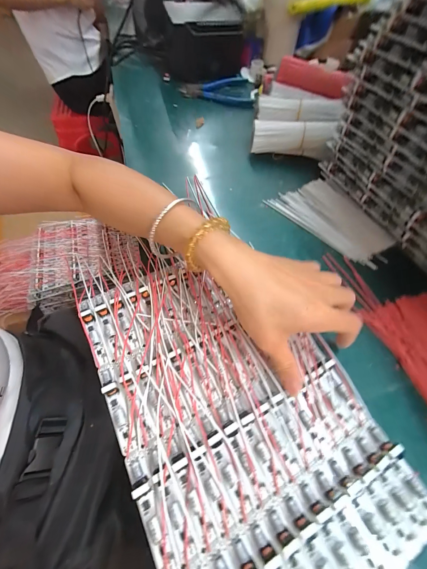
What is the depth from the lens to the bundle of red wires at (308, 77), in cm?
37.2
